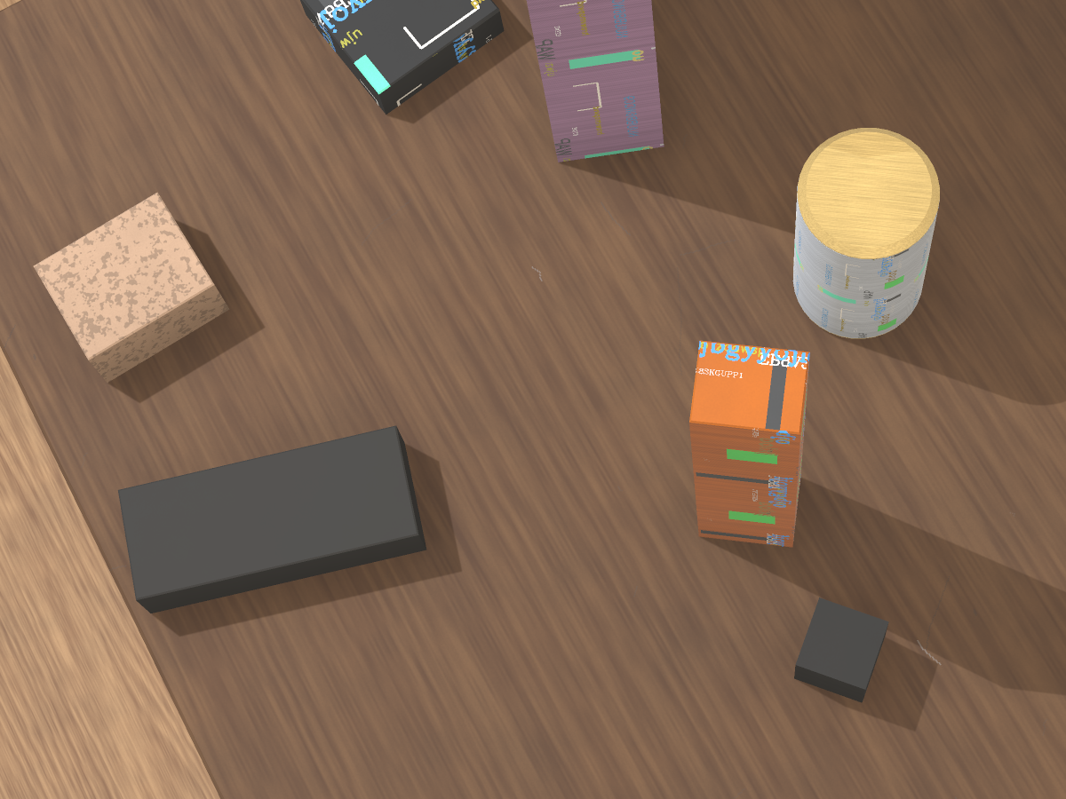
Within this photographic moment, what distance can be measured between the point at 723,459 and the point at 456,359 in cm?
22.3

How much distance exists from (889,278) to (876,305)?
0.035 m

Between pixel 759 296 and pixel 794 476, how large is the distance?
0.614ft

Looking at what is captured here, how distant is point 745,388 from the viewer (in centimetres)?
99.7

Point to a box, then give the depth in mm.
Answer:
[271, 520], 1170 mm

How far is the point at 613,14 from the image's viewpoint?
1.096 metres

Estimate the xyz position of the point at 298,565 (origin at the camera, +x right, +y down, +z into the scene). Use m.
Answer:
(-0.116, 0.082, 1.166)

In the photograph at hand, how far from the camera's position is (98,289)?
1.208 meters

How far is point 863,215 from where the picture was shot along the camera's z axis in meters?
1.095

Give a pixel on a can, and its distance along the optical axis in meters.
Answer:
(863, 232), 1.092 meters

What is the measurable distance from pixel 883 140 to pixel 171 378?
1.280ft

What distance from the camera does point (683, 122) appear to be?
1250 mm

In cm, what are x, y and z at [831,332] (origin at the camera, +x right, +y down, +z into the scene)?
(15.1, -3.4, 120.2)

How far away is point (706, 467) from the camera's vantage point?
1057mm

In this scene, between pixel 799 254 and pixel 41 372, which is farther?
pixel 41 372

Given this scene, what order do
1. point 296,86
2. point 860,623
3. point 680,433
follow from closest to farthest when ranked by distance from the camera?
point 860,623, point 680,433, point 296,86

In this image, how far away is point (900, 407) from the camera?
1.192 meters

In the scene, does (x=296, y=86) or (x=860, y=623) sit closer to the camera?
(x=860, y=623)

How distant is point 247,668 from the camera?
1.181 metres
